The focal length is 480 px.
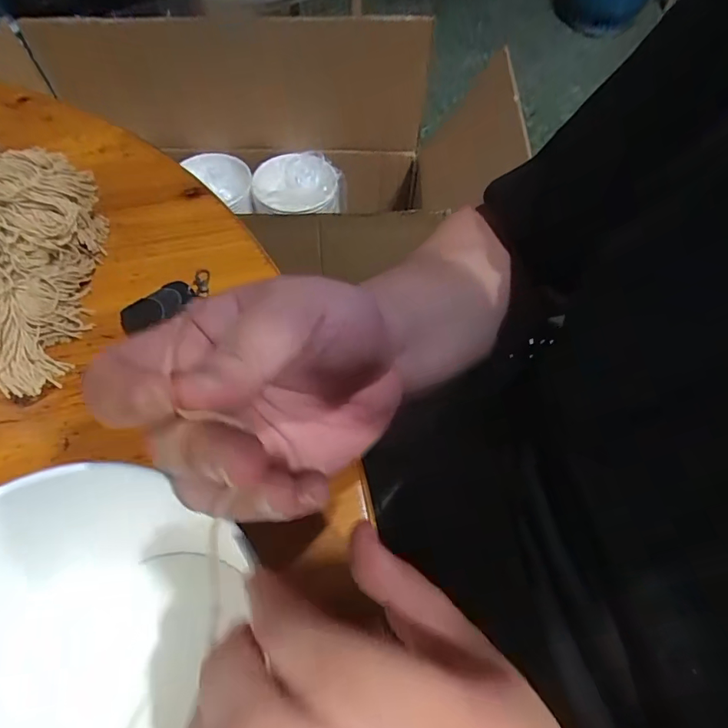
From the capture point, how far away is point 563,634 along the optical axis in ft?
0.797

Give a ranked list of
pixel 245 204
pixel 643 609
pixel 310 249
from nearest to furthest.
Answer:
1. pixel 643 609
2. pixel 310 249
3. pixel 245 204

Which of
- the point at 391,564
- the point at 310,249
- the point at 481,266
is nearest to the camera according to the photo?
the point at 391,564

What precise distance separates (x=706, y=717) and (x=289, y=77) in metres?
1.057

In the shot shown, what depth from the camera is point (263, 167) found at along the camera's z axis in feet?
3.159

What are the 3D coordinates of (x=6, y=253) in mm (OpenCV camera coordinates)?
(-291, -87, 393)

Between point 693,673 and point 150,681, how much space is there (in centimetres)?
28.7

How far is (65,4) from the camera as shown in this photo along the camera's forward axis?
1.502 meters

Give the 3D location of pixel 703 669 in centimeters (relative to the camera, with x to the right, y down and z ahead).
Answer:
(15.7, 14.2, 21.6)

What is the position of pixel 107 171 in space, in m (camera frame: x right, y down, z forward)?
(-0.261, -0.191, 0.500)

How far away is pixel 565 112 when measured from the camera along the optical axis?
7.234 ft

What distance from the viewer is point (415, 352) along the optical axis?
254 millimetres

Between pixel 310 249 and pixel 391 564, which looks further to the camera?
pixel 310 249

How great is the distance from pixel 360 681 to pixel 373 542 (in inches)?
2.75

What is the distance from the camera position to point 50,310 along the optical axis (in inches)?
15.34

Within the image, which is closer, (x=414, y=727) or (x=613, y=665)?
(x=414, y=727)

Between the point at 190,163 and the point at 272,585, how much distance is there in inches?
38.30

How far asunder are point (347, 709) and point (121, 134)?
58.5 cm

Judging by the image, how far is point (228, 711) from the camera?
11.9 cm

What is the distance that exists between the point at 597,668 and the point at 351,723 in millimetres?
175

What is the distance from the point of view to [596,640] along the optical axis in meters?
0.237

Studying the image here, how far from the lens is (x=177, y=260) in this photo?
0.446 metres

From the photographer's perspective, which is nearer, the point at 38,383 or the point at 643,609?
the point at 643,609
